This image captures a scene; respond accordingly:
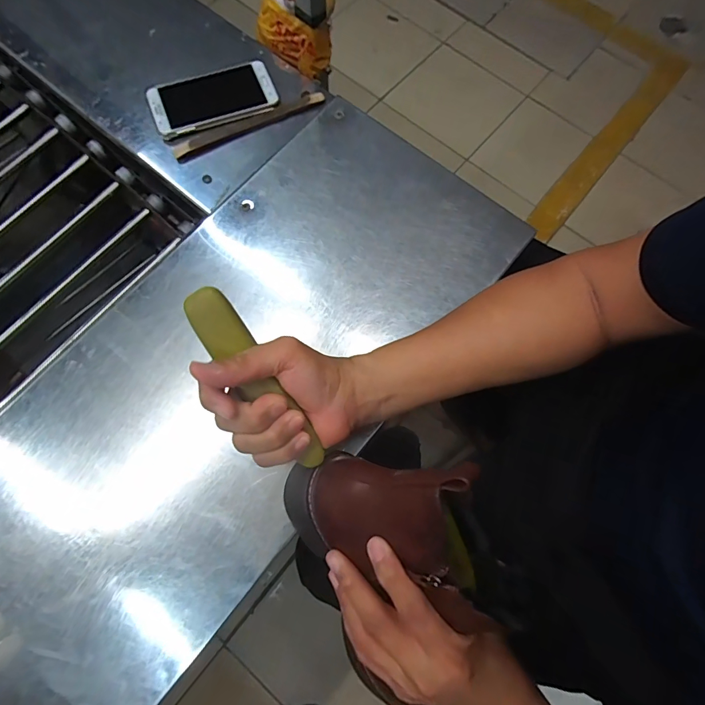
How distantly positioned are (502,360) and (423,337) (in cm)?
6.5

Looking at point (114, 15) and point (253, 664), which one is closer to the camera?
point (114, 15)

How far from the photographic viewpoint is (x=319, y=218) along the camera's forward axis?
45.5cm

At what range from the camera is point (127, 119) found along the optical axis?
0.485 meters

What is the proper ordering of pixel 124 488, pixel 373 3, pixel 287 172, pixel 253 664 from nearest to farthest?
pixel 124 488 < pixel 287 172 < pixel 253 664 < pixel 373 3

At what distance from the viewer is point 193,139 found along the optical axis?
1.557 feet

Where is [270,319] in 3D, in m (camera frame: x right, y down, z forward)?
(-0.087, -0.036, 0.424)

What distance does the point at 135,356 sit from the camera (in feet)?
1.348

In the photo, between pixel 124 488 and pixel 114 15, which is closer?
pixel 124 488

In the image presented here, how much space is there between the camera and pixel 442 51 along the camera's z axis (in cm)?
150.4

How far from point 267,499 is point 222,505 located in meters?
0.043

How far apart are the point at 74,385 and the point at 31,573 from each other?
0.563 feet

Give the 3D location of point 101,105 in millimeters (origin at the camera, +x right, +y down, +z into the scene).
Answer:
(-314, -309, 495)

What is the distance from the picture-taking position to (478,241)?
45.0 centimetres

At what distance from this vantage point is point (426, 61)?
1.497 m

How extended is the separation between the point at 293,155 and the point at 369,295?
19.7 centimetres

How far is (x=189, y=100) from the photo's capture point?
0.486 metres

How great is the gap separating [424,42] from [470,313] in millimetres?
1637

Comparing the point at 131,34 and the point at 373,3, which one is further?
the point at 373,3

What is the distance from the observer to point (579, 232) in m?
1.304

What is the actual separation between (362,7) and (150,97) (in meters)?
1.469

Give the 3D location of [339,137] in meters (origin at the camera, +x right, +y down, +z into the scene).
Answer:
(-0.016, -0.261, 0.480)

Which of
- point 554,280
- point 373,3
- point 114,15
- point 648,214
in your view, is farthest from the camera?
point 373,3
